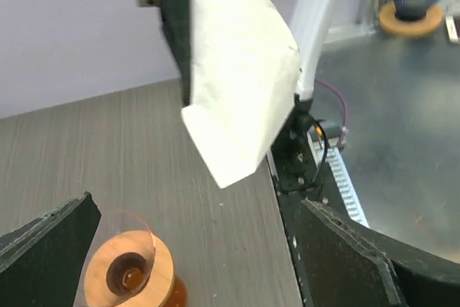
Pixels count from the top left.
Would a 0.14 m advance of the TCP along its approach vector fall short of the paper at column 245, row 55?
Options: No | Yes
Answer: No
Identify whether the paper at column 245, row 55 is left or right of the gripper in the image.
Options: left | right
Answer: right
